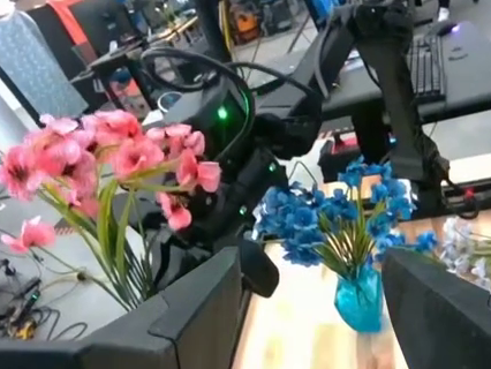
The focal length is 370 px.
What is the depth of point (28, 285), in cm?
266.6
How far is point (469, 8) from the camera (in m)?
3.99
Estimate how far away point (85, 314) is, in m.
2.22
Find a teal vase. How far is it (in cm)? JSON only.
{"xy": [359, 296], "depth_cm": 55.6}
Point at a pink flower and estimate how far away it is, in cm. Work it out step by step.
Pixel: (17, 174)
Opposite edges: (7, 186), (36, 157)
Apparent size = √((36 - 7)² + (186 - 157)²) = 41 px
True size ≈ 2.5 cm
Depth = focal length × true size / apparent size = 370 × 2.5 / 41 = 22.6 cm
